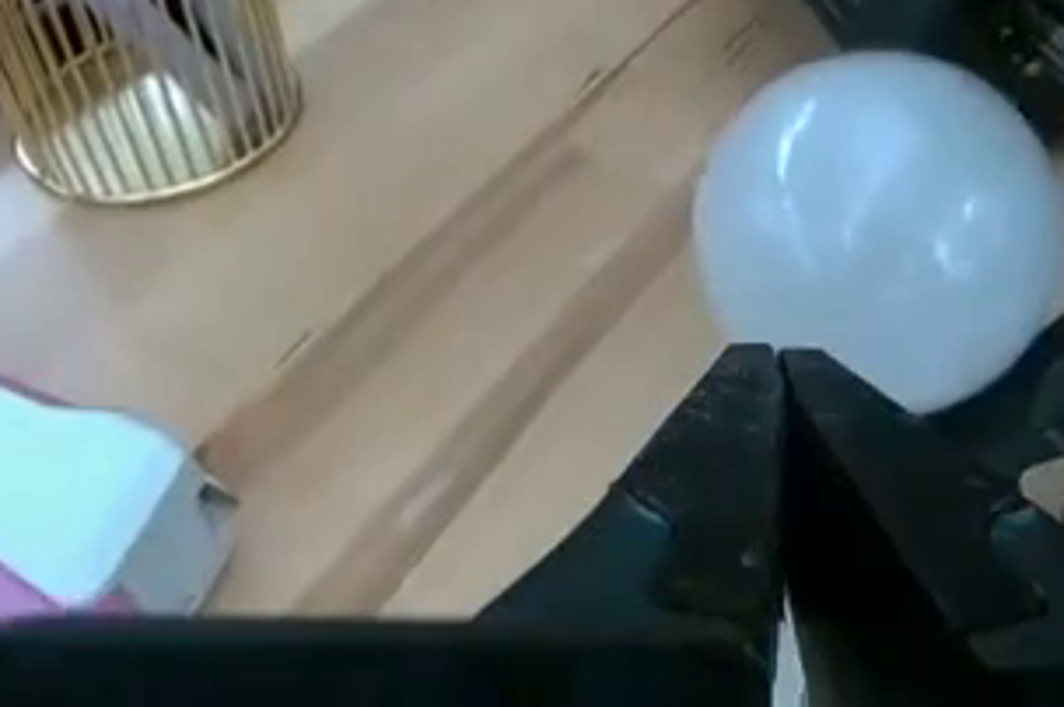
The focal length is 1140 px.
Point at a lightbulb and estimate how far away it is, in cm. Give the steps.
Pixel: (880, 190)
Endpoints: (712, 151), (1057, 287)
Size in the image = √((1057 - 712)² + (287 - 151)²) = 371 px
Physical size ≈ 5.7 cm
Depth = focal length · physical size / size in the image = 1140 · 5.7 / 371 = 17.5 cm
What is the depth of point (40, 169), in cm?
29.7
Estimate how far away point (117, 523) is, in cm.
19.0
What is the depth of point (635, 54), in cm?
34.7
